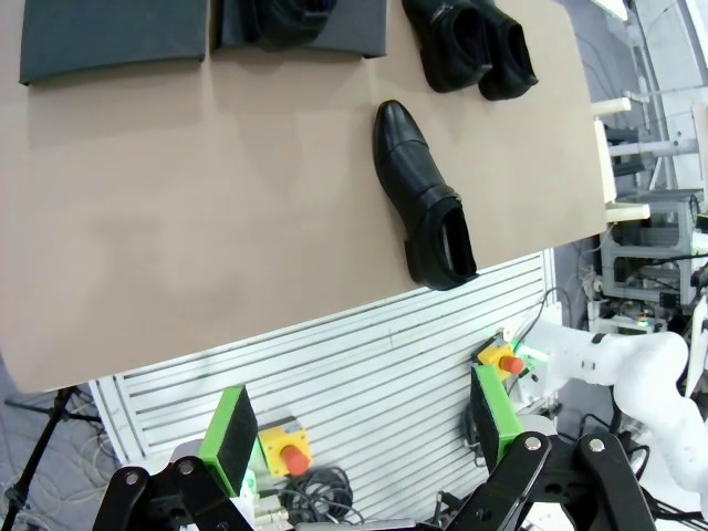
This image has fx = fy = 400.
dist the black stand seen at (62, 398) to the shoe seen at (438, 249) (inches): 36.9
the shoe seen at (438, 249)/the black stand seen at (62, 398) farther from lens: black stand
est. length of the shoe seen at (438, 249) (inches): 10.7
